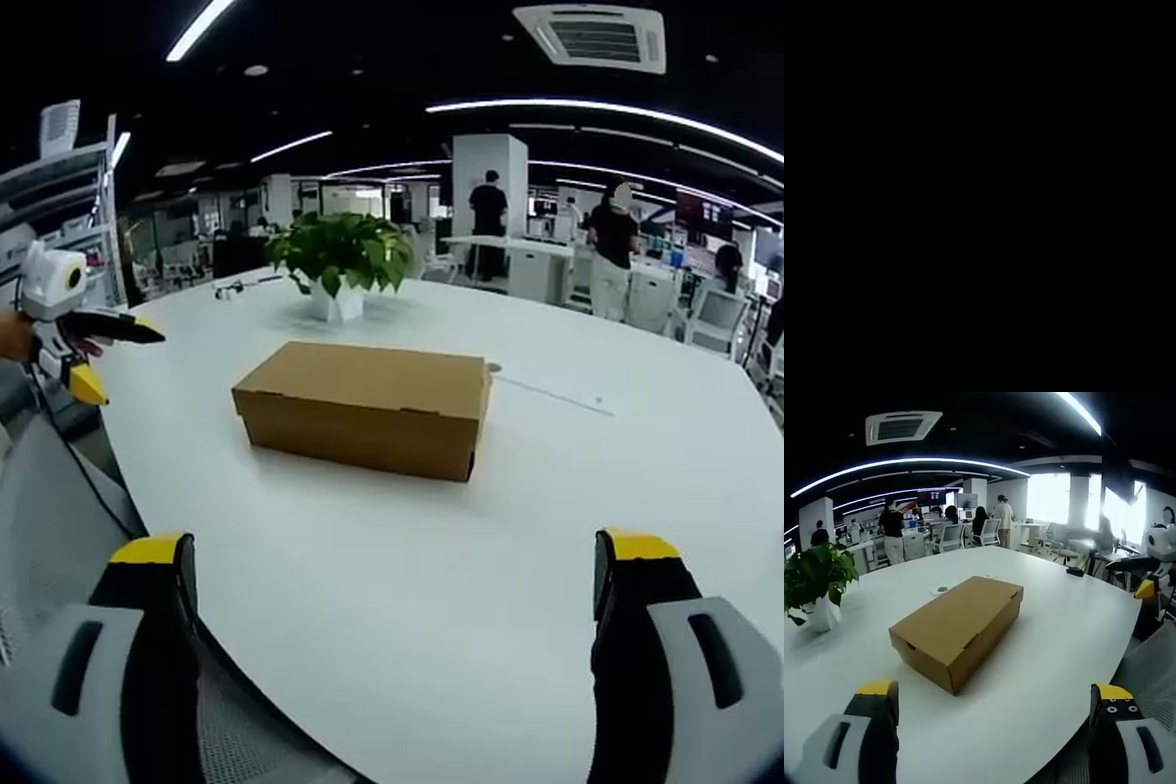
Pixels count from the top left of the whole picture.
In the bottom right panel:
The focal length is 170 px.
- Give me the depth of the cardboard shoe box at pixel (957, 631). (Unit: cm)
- About 28.4 cm.
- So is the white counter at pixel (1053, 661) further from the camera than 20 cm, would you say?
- Yes.
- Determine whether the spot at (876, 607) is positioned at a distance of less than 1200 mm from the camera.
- Yes.
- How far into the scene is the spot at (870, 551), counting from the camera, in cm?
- About 268.8 cm.
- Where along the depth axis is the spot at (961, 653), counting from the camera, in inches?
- About 9.4 in.
